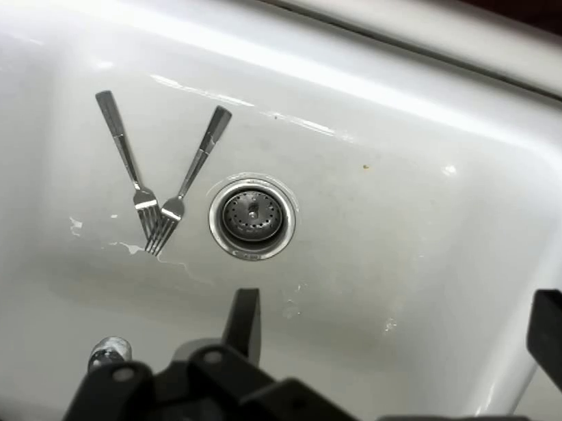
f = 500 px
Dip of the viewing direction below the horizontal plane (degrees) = 75 deg
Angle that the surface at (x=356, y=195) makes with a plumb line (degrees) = 79 deg
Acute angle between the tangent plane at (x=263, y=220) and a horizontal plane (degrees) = 4 deg
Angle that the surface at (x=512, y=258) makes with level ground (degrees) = 63 deg
